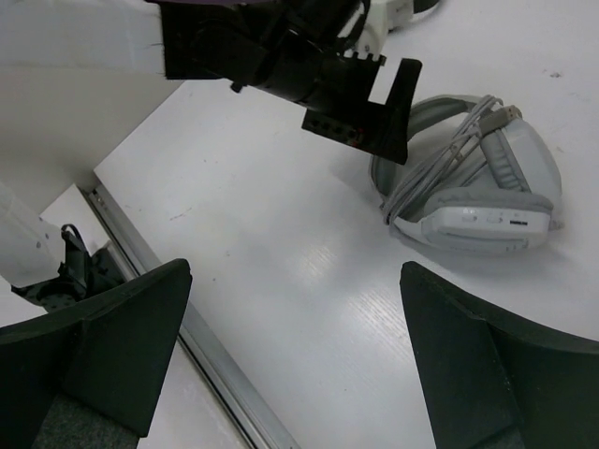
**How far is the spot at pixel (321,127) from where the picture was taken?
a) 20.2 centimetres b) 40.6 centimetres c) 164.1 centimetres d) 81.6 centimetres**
b

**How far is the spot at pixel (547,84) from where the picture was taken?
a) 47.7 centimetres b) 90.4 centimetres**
a

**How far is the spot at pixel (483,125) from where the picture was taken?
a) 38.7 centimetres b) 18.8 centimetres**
a

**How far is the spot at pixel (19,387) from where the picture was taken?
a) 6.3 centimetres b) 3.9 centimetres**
a

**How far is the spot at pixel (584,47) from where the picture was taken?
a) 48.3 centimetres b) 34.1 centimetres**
a

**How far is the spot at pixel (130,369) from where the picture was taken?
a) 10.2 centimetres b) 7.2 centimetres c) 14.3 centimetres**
a

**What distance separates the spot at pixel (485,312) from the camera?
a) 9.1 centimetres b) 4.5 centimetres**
a

